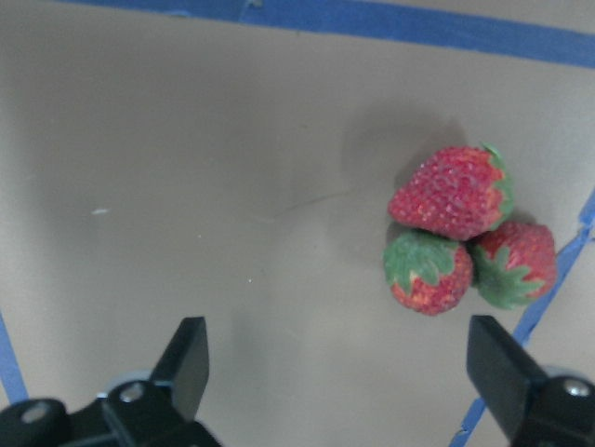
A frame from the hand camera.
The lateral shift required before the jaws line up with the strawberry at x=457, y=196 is 3.7 centimeters right.
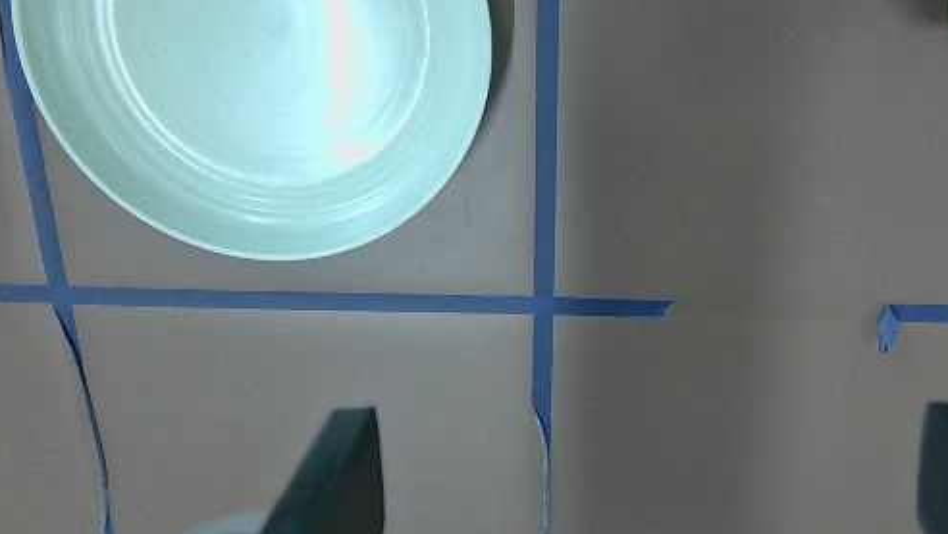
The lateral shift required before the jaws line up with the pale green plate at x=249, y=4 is 16.1 centimeters left.
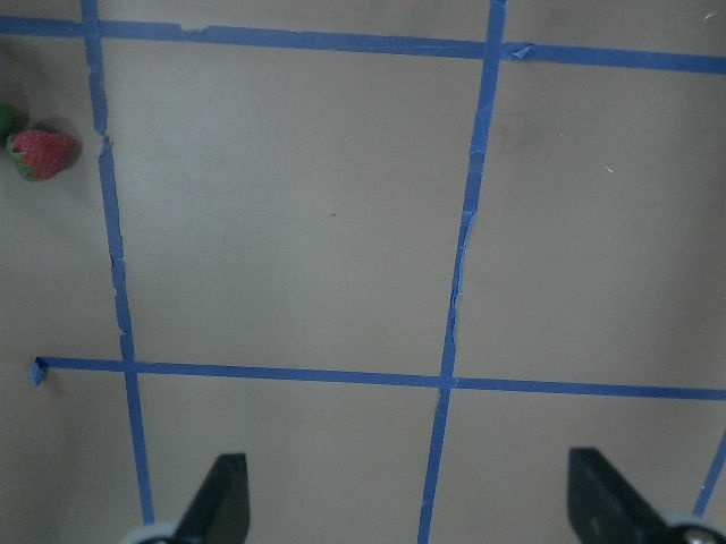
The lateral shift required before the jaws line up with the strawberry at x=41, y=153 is 21.3 centimeters left.
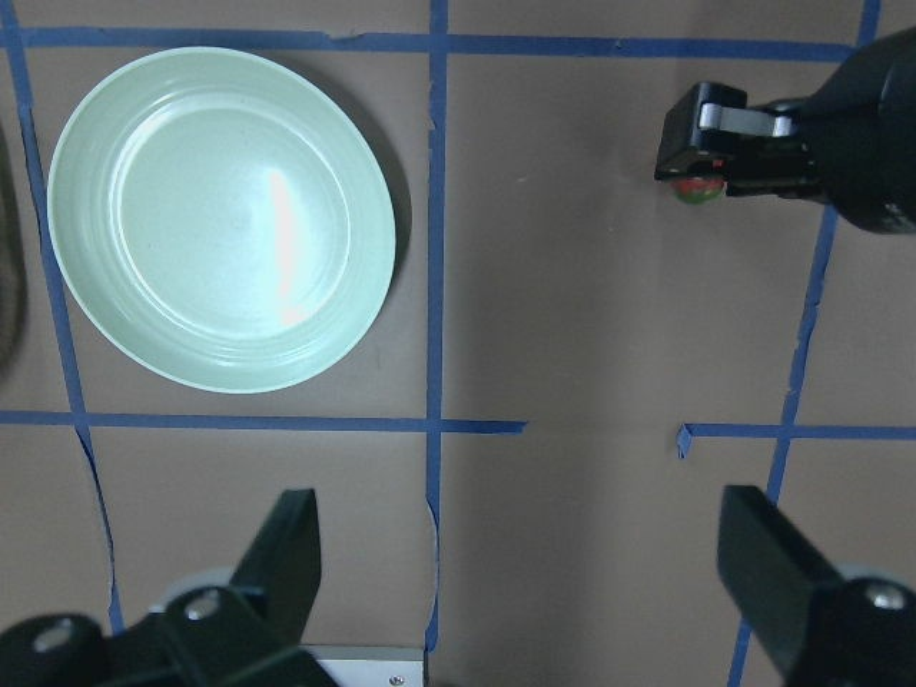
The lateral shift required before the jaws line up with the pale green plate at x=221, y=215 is 16.6 centimeters left.
